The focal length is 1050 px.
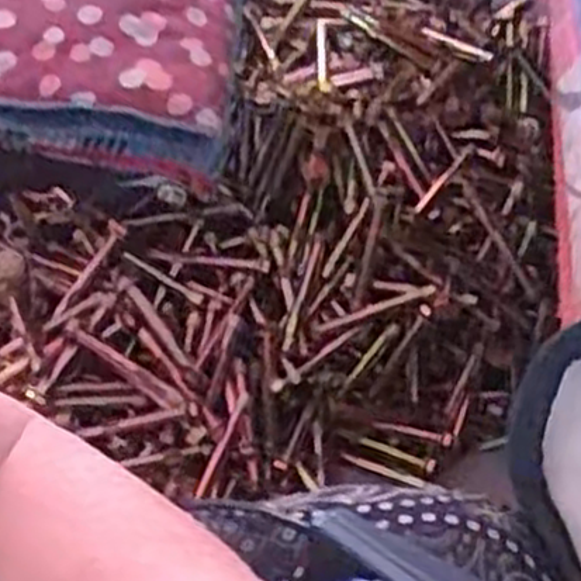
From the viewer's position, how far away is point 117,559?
305 mm

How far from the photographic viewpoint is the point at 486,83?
0.955 meters

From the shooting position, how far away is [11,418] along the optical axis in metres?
0.359

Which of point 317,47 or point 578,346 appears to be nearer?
point 578,346

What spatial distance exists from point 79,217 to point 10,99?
0.459 ft

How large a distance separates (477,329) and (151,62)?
0.334 meters

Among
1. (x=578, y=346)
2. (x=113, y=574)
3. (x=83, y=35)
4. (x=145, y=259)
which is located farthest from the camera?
(x=145, y=259)

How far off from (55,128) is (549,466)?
0.508m

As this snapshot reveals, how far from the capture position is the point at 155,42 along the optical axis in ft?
2.541

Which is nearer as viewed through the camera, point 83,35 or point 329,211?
point 83,35

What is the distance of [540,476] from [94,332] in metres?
0.506

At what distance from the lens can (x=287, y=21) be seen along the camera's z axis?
0.955 metres

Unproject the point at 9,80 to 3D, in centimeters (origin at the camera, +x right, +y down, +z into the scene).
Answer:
(-20.3, -15.2, 75.4)

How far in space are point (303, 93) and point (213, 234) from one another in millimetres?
137

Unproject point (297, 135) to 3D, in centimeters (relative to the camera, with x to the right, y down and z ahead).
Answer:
(0.6, -12.8, 87.1)

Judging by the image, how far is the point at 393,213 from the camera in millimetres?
839

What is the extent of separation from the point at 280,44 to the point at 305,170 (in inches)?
5.86

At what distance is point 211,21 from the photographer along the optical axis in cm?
79.8

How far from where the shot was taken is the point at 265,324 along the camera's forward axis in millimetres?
830

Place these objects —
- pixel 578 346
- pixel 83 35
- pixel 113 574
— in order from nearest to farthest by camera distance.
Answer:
pixel 113 574, pixel 578 346, pixel 83 35

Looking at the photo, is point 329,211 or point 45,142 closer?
point 45,142

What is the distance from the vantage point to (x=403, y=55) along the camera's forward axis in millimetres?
913

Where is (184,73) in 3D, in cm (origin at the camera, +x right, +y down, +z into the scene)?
(-7.7, -15.8, 76.5)
